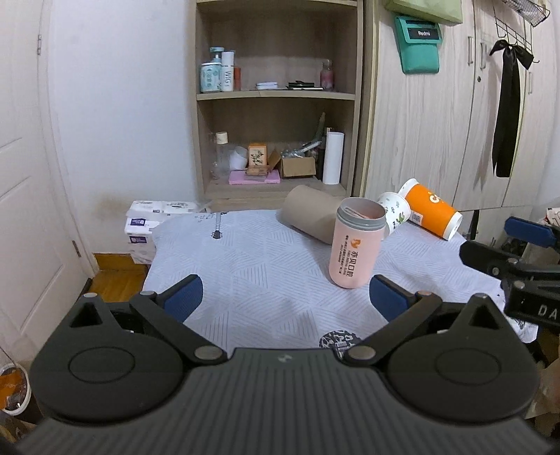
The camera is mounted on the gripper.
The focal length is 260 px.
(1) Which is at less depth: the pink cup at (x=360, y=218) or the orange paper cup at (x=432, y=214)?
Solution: The pink cup is closer.
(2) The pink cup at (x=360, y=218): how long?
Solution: It's 120 mm long.
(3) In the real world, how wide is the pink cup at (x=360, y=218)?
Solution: I'd estimate 60 mm.
